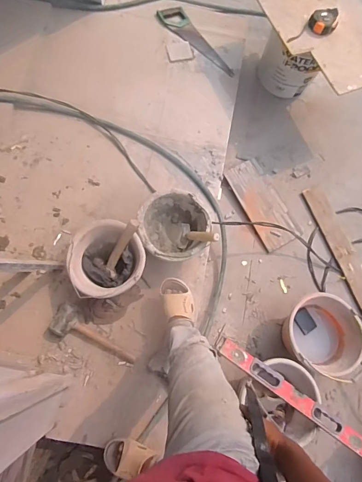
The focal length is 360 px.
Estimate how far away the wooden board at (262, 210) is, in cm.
153.5
